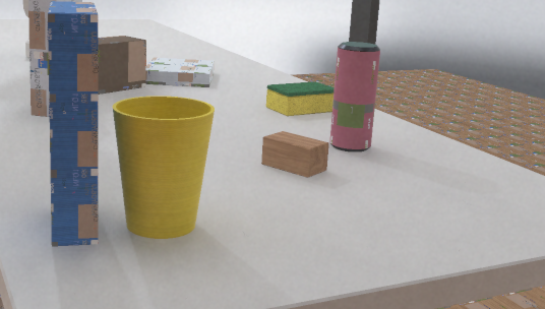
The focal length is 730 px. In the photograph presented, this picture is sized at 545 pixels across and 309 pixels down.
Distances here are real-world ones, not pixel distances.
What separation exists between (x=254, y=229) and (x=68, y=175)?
177 mm

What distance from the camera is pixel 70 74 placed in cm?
56.3

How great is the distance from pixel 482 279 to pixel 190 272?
24.5 centimetres

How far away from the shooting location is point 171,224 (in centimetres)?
62.8

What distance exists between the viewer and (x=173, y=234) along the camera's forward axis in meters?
0.633

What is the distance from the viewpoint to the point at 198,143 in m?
0.613

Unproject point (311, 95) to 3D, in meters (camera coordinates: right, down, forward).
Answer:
(0.059, -0.090, 1.100)

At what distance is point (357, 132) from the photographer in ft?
2.998

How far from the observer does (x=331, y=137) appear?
0.934 meters

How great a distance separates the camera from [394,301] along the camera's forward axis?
581mm

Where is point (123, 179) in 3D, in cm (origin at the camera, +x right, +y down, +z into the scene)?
(-12.9, 2.2, 62.7)

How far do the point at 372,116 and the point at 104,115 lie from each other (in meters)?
0.382

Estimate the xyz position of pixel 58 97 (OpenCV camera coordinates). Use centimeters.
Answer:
(-16.9, -4.5, 56.6)

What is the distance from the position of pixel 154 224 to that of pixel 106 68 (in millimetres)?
584

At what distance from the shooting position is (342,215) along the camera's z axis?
2.334 feet

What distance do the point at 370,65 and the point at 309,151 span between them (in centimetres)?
15.8

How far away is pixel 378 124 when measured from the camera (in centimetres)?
107.2
